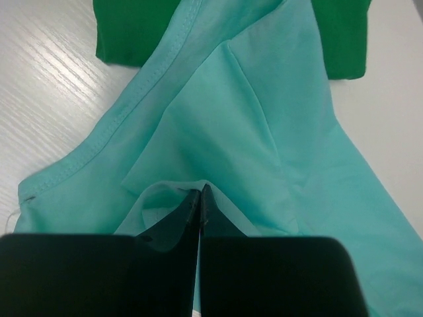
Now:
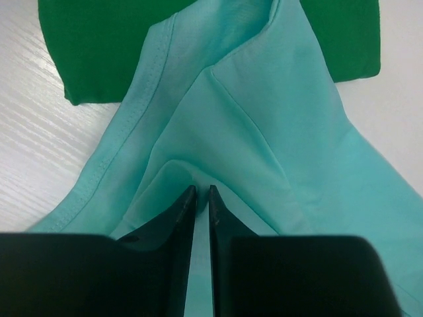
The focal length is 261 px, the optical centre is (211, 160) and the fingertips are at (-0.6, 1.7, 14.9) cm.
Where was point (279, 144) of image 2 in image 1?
[275, 121]
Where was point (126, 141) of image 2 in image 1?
[143, 100]
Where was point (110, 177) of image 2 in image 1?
[121, 133]
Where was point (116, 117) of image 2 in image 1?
[138, 76]
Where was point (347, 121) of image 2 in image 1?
[334, 115]
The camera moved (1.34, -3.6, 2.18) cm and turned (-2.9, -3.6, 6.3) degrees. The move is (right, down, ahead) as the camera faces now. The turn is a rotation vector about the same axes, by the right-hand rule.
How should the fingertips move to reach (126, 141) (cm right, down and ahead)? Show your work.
In image 1: (143, 100)
Lens distortion: small
With the camera's turn undone = (143, 100) rotated by (2.9, 3.6, -6.3) degrees = (153, 94)
Shift in y = 94 - 141 = -47 px
Pixels from centre = 94 - 160 = -66 px
Depth = (focal length · move down - pixels from centre · move ahead) / shift = (261 · (-3.6) - (-66) · 2.18) / (-47) = (-939.6 - (-143.88)) / (-47) = -795.72 / (-47) = 16.9 cm
Right of the camera = (x - centre x) · depth / focal length = (126 - 211) · 16.9 / 261 = -5.5 cm
Down from the camera = (y - centre y) · depth / focal length = (141 - 160) · 16.9 / 261 = -1.2 cm
Offset = (right, down, depth) - fingertips = (-5.5, -1.2, 16.9) - (-0.6, 1.7, 14.9) = (-4.9, -2.9, 2.0) cm
Between the fingers? no
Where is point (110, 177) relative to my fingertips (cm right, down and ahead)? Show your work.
In image 1: (121, 133)
Lens distortion: small
With the camera's turn undone = (121, 133) rotated by (2.9, 3.6, -6.3) degrees = (135, 129)
Shift in y = 129 - 177 = -48 px
Pixels from centre = 129 - 160 = -31 px
Depth = (focal length · move down - pixels from centre · move ahead) / shift = (261 · (-3.6) - (-31) · 2.18) / (-48) = (-939.6 - (-67.58)) / (-48) = -872.02 / (-48) = 18.2 cm
Right of the camera = (x - centre x) · depth / focal length = (110 - 211) · 18.2 / 261 = -7.0 cm
Down from the camera = (y - centre y) · depth / focal length = (177 - 160) · 18.2 / 261 = 1.2 cm
Offset = (right, down, depth) - fingertips = (-7.0, 1.2, 18.2) - (-0.6, 1.7, 14.9) = (-6.4, -0.5, 3.3) cm
Between the fingers? no
